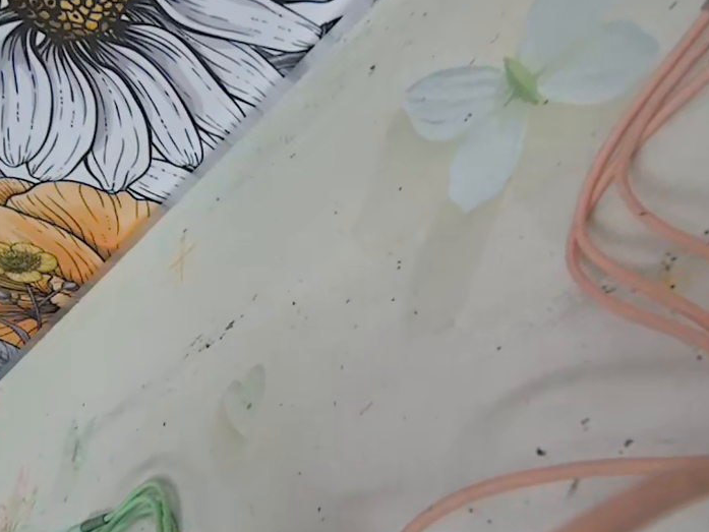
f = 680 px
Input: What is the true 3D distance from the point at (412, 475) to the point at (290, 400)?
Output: The distance is about 8.4 centimetres.
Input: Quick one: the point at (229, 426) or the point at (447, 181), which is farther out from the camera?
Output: Probably the point at (229, 426).
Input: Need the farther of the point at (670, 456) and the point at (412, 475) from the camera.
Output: It would be the point at (412, 475).
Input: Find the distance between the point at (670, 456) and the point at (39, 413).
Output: It's about 49.9 centimetres.
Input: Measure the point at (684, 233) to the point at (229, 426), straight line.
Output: 23.1 centimetres or so.
